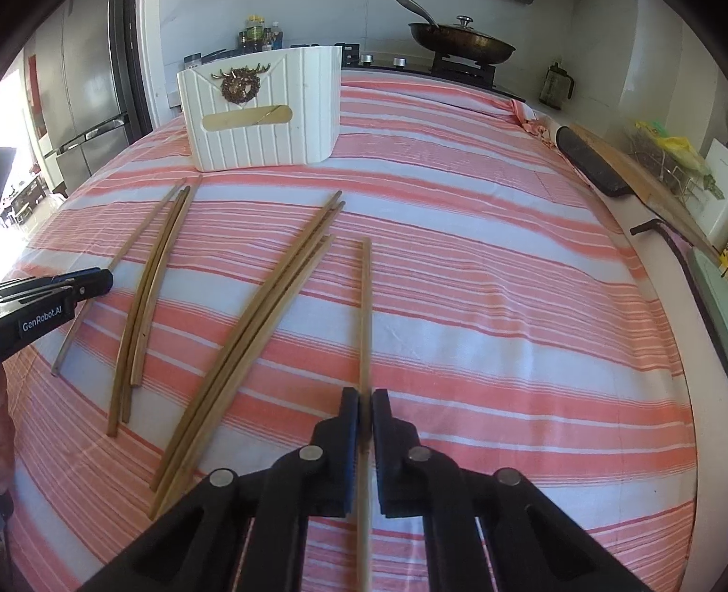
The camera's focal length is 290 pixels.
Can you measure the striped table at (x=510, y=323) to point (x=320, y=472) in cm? About 13.5 cm
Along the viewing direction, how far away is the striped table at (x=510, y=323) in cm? About 15.4 cm
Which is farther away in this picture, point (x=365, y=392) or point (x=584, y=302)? Point (x=584, y=302)
